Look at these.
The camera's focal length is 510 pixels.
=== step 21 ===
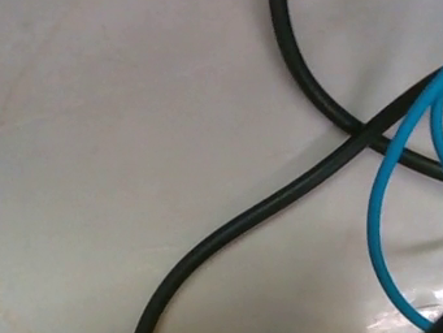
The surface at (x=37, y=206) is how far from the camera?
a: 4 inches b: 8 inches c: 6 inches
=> a
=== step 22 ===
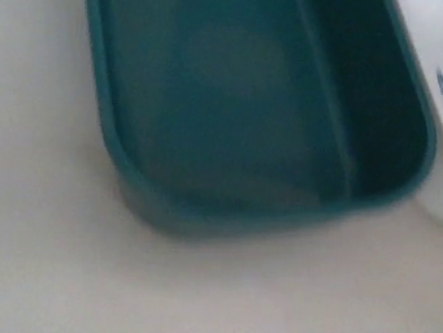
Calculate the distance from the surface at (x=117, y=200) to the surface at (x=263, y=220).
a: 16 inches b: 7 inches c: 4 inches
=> c
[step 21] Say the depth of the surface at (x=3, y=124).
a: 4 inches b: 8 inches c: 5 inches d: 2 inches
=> a
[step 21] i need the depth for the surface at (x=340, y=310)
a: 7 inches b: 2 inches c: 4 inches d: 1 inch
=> c
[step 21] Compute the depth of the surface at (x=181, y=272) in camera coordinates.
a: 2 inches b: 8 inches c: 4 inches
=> c
